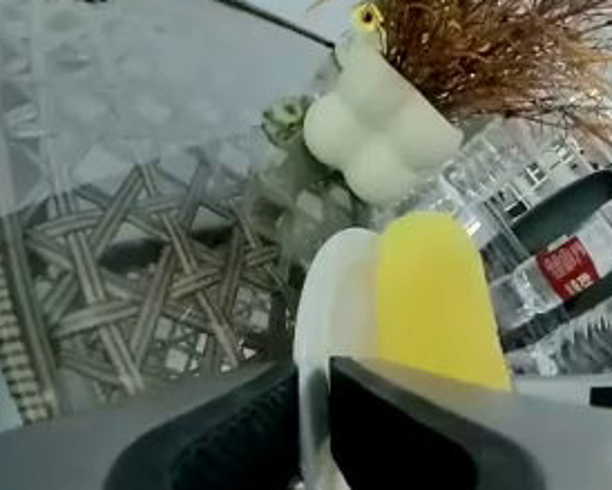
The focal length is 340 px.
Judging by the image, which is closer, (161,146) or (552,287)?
(161,146)

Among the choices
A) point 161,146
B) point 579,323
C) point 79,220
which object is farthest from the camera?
point 579,323

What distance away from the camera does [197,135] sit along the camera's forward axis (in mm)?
182

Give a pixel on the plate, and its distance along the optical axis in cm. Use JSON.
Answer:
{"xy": [336, 291], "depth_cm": 13.0}

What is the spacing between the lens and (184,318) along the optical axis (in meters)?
0.125

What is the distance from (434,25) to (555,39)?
0.062m

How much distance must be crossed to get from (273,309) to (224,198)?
0.063 metres

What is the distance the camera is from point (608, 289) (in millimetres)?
292

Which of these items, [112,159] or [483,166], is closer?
[112,159]

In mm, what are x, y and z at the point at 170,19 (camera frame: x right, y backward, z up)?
(-112, -227, 181)

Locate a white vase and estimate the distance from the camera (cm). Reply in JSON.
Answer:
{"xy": [374, 124], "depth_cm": 19.4}

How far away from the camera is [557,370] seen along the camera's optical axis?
0.883 feet

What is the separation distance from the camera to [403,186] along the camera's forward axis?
0.735 ft

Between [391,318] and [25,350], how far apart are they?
0.131 metres

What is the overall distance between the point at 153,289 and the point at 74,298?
0.029 m

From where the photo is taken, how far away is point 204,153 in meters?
0.179

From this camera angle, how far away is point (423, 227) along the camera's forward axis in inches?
5.72

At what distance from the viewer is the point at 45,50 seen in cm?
13.5

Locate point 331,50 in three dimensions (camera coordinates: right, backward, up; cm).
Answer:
(3.9, -45.5, 29.3)
